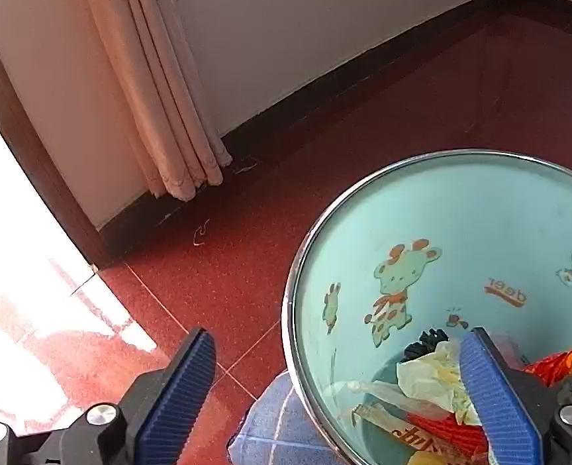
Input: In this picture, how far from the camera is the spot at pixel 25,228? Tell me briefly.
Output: Approximately 123.0 centimeters.
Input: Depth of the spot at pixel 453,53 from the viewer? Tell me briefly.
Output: About 161.3 centimeters.
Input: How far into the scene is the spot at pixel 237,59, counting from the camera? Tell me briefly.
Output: 106.3 centimeters from the camera.
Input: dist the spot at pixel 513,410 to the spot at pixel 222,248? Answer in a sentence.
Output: That's roughly 99.0 centimeters.
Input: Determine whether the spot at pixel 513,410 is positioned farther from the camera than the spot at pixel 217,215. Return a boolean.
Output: false
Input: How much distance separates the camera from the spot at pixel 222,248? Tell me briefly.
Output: Roughly 103.7 centimeters.
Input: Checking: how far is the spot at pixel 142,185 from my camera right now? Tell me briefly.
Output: 102.0 centimeters.
